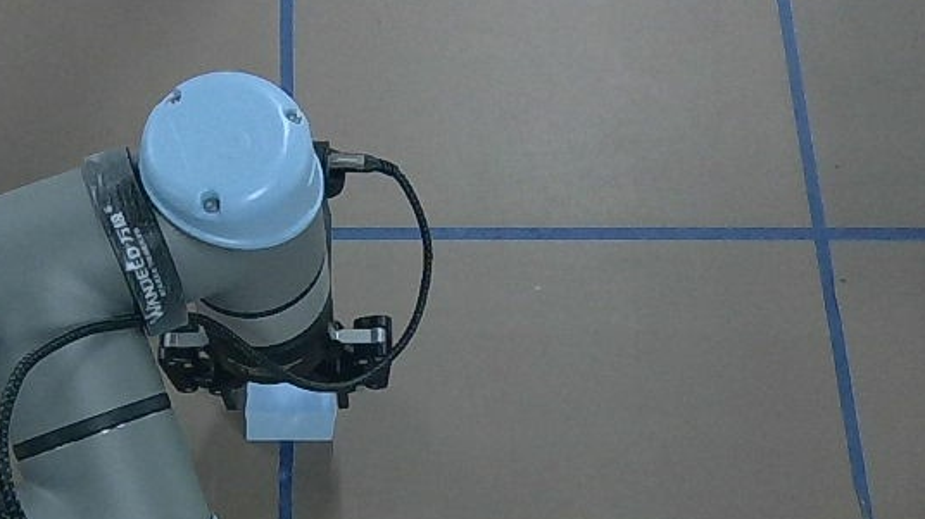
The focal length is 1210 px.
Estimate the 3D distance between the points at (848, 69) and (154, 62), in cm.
54.7
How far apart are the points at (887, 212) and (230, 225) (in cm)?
61.2
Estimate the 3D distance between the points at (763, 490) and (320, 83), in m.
0.448
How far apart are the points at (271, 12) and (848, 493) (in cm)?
56.8
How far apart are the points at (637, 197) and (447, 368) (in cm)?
20.3
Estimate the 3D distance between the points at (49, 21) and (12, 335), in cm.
51.9
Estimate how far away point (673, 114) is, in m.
0.938
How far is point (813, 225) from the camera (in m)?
0.904
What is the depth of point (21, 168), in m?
0.922
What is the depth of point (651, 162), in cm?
92.8
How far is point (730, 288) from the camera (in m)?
0.889
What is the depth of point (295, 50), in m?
0.960
